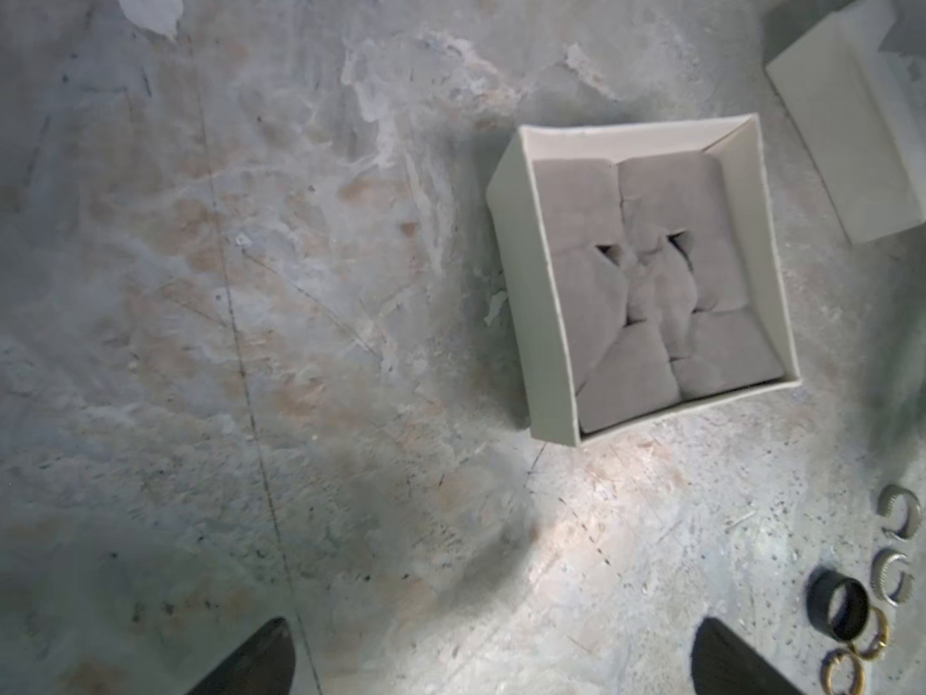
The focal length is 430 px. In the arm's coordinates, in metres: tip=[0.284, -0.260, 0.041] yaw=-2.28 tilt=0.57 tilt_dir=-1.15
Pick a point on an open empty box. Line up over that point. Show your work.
Open empty box: at (515, 276)
Going straight down, the gripper lands at: (463, 575)
Offset right in the image ≈ 0.012 m
Offset up in the image ≈ 0.081 m
Image right, in the arm's axes = (cos(yaw), sin(yaw)) = (cos(-2.28), sin(-2.28)) = (-0.651, -0.759)
Image up, in the arm's axes = (-sin(yaw), cos(yaw)) = (0.759, -0.651)
Move = offset right · image right + offset up · image up = 0.012 · (-0.651, -0.759) + 0.081 · (0.759, -0.651) = (0.054, -0.062) m
Target = tip + move = (0.284, -0.260) + (0.054, -0.062) = (0.338, -0.322) m
Length of the move = √(0.054² + (-0.062)²) = 0.082 m
Lined up already (within 0.02 m)? 0.082 ≥ 0.02, so no
